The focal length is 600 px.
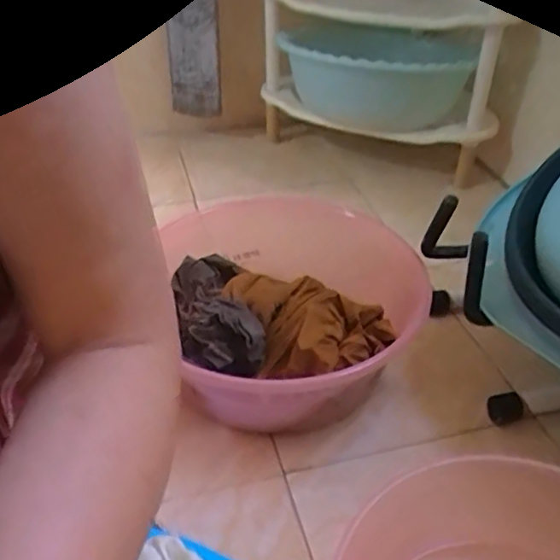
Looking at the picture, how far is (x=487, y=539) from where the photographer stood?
0.564 metres

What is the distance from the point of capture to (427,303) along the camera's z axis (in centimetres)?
67.7

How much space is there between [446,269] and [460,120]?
33.2 centimetres

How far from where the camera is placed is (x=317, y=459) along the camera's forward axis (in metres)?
0.646

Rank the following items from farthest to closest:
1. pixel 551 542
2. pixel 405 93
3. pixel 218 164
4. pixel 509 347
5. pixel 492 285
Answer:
pixel 218 164 > pixel 405 93 > pixel 509 347 > pixel 492 285 > pixel 551 542

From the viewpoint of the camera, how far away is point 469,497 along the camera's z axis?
0.576 metres

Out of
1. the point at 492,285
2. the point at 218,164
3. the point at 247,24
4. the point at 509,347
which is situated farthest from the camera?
the point at 218,164

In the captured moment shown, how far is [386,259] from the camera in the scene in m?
0.759

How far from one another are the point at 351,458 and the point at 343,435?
0.030 meters

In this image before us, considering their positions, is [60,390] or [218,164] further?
[218,164]

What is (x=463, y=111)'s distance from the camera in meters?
1.048

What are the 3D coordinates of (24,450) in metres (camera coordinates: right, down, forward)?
(-0.108, 0.072, 0.253)

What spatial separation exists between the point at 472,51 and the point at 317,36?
0.293m

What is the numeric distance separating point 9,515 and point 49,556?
2.5 centimetres

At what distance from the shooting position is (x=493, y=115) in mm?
1040

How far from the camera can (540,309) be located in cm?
56.4

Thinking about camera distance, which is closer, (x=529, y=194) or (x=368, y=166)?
(x=529, y=194)

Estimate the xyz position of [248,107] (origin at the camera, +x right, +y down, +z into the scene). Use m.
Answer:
(-0.063, -0.347, 1.207)

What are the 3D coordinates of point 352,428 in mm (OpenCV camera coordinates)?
(81, 167, 668)

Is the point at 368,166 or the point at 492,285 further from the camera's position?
the point at 368,166

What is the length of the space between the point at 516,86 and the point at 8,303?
934 millimetres

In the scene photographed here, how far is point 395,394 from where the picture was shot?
2.334 feet

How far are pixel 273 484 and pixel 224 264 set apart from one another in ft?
0.966
